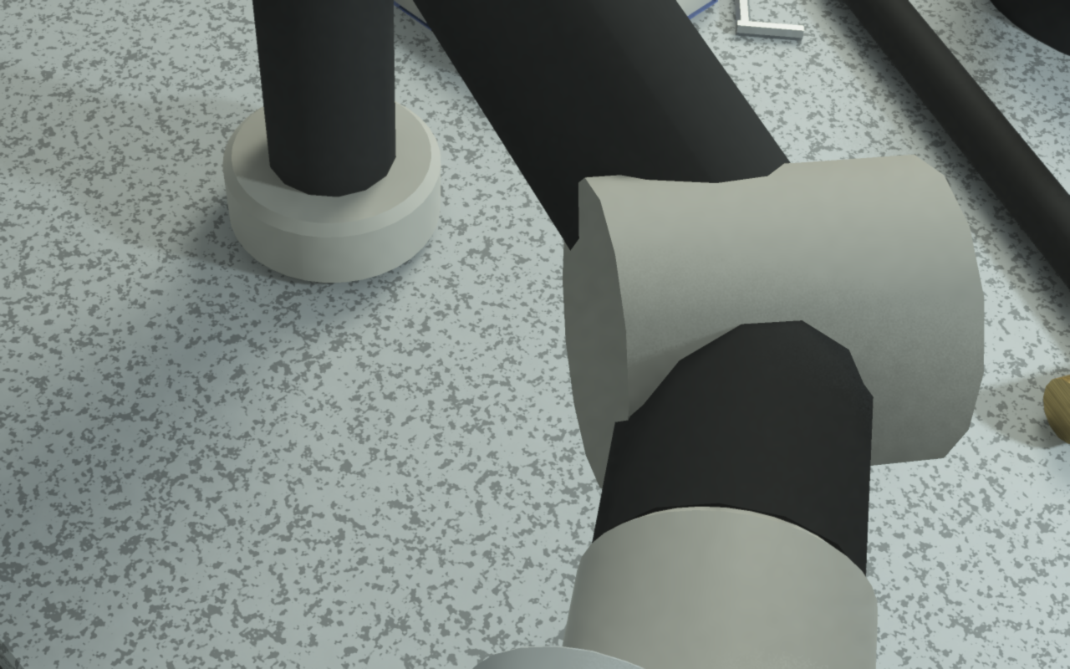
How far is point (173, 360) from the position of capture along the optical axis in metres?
0.57

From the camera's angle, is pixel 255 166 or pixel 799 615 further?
pixel 255 166

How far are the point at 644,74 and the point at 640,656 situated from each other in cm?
13.4

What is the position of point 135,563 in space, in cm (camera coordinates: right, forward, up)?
(-14.2, 51.3, -8.1)

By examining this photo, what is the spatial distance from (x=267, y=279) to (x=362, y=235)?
51 millimetres

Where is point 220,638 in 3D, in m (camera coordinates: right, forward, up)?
(-0.108, 0.496, -0.104)

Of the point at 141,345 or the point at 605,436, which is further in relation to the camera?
the point at 141,345

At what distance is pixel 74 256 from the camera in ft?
1.99

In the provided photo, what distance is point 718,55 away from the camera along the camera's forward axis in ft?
2.35

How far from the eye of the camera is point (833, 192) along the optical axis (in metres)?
0.30

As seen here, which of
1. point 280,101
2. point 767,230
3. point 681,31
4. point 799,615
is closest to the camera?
point 799,615

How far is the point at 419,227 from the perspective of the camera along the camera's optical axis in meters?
0.60

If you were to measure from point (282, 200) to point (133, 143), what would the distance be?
4.24 inches

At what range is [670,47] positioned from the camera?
0.32m

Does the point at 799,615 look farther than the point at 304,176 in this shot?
No

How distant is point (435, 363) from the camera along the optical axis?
1.903 ft

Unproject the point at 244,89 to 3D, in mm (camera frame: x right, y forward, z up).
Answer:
(-137, 679, 115)

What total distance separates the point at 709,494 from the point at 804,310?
0.05 metres

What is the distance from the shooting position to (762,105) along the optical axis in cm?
69.5

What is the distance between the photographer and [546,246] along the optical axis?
2.052 feet

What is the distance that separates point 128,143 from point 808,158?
311 millimetres

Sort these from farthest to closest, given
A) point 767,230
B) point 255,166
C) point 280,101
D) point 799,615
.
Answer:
point 255,166 → point 280,101 → point 767,230 → point 799,615
